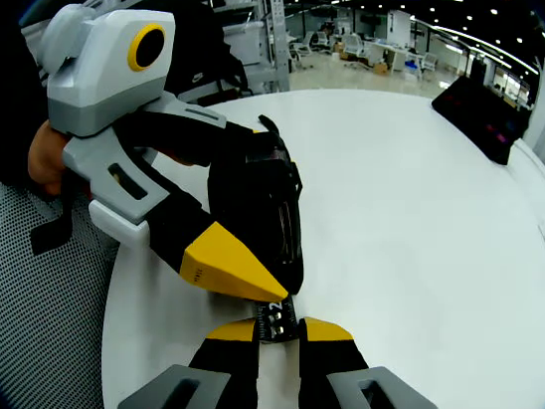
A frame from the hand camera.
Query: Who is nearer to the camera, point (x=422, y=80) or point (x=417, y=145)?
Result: point (x=417, y=145)
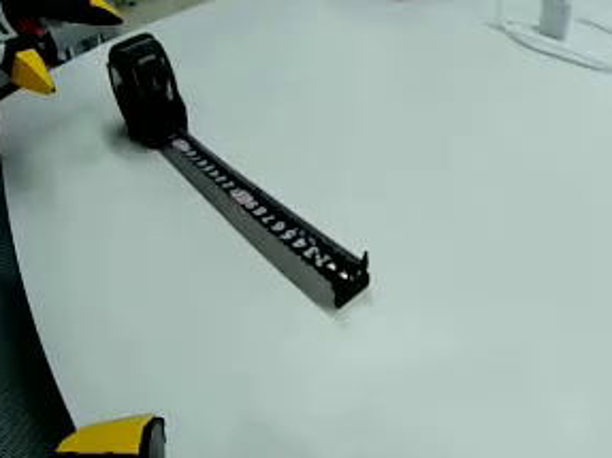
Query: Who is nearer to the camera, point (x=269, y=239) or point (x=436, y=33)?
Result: point (x=269, y=239)
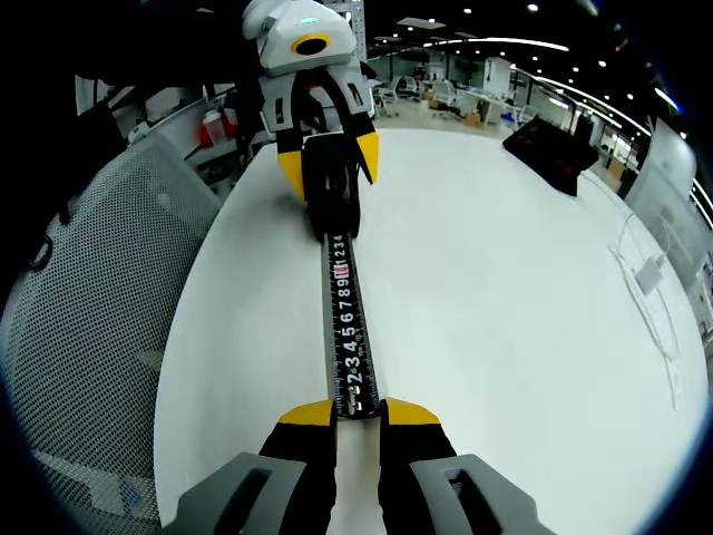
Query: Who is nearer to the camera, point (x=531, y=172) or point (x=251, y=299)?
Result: point (x=251, y=299)
